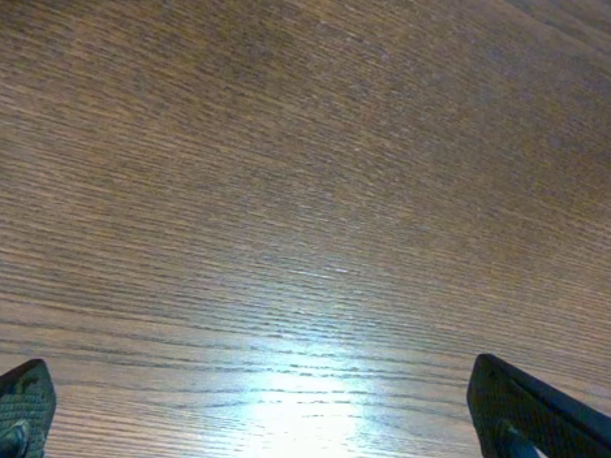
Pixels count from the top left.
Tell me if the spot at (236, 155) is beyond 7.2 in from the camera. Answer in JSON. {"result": false}
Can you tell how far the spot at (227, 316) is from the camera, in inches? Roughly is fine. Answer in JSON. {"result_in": 6}
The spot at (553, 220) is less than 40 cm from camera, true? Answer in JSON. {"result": true}
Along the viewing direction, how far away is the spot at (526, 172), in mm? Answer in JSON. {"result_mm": 176}
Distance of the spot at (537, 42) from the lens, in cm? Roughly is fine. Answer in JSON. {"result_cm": 16}
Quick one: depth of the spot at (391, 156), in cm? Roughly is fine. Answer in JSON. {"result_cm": 16}
